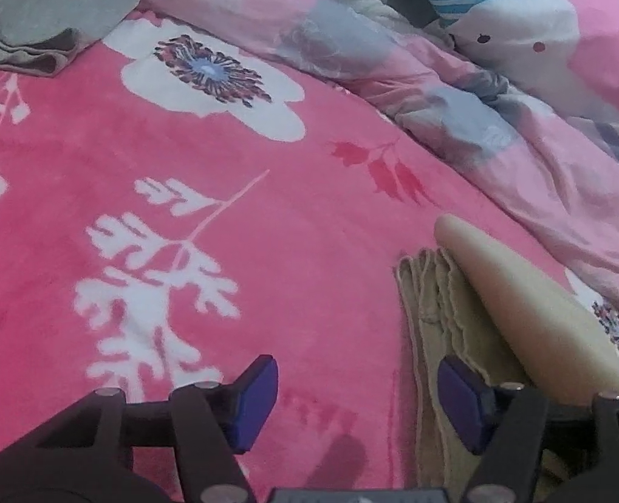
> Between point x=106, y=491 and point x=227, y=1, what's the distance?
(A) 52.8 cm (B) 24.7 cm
(A) 52.8 cm
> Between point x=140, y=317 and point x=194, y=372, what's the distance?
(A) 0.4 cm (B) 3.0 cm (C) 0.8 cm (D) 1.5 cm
(B) 3.0 cm
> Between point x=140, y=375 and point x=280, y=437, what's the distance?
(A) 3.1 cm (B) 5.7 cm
(B) 5.7 cm
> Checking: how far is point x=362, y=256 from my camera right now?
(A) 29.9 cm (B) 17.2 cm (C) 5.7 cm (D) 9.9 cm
(A) 29.9 cm
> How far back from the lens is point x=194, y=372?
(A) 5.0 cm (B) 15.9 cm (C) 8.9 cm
(B) 15.9 cm
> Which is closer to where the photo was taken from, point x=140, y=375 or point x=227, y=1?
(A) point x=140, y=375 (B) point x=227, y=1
(A) point x=140, y=375
